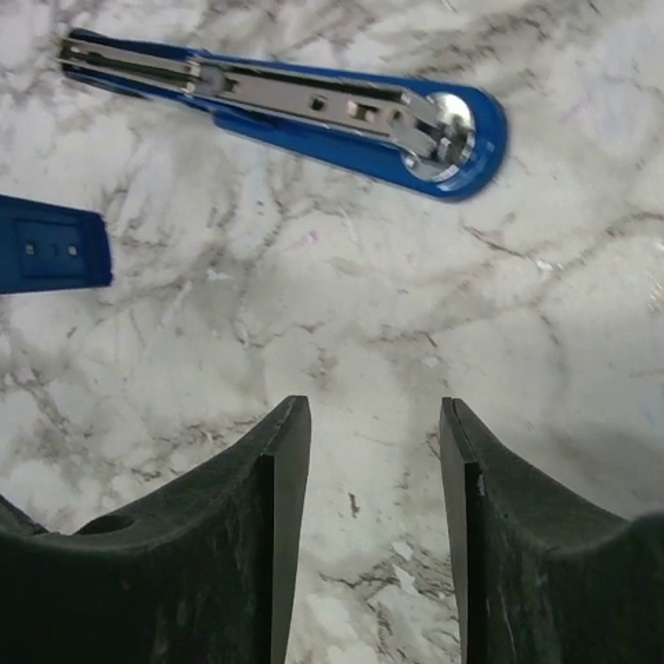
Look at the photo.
Along the direction of approach, how far does the blue stapler at [414, 132] lie ahead of the tips? A rough figure will do.

8 cm

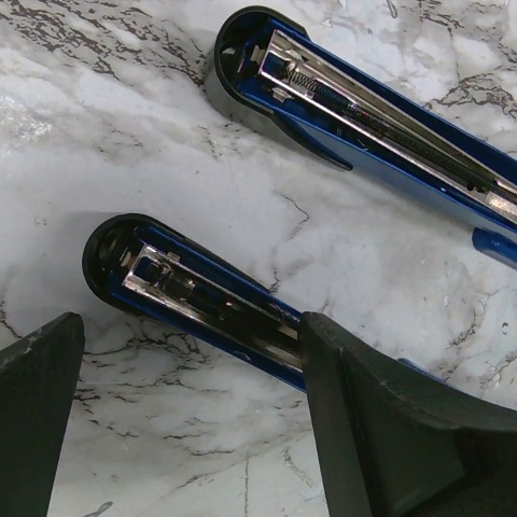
Along the direction of approach, how far does the blue stapler at [282, 86] lie ahead of the tips? A rough figure will do.

4 cm

